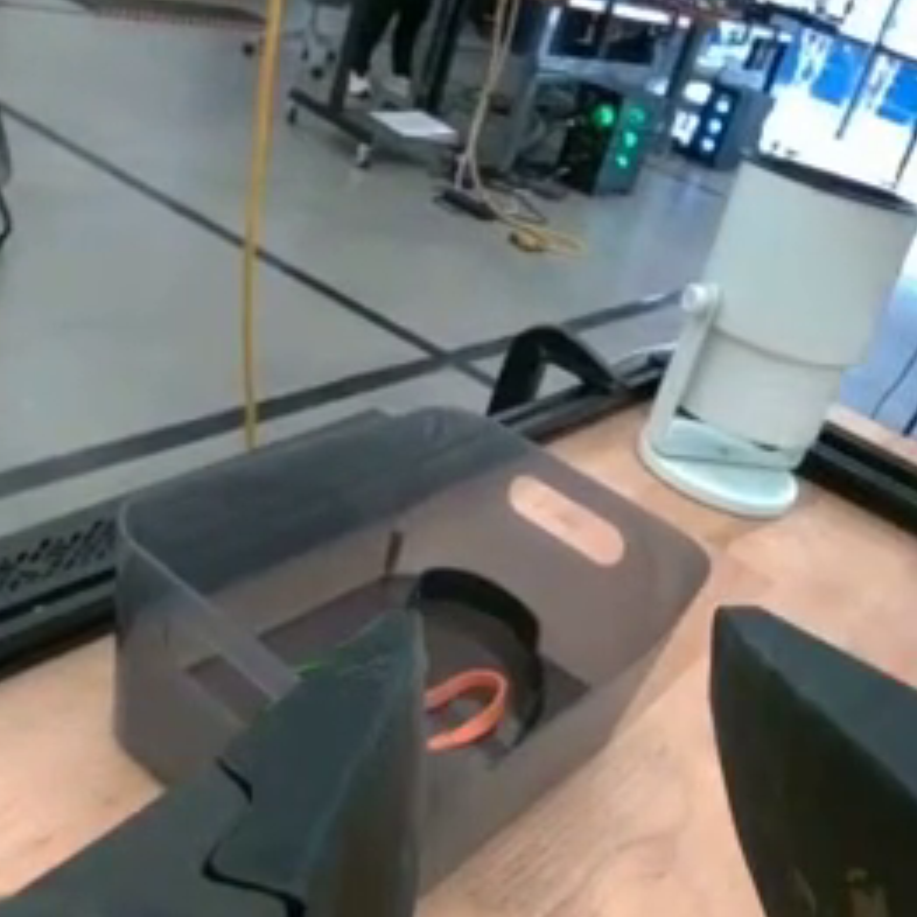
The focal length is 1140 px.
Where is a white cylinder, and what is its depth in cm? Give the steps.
Location: (817, 229)
Edges: (705, 273), (868, 334)
Size in pixels = sqrt((868 - 705)^2 + (334 - 273)^2) = 174 px
Physical size: about 9.7 cm
Distance from the camera = focal length * physical size / size in pixels = 1140 * 9.7 / 174 = 63.6 cm
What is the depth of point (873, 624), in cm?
59.7
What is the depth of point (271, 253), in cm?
339.3
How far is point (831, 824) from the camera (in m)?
0.079
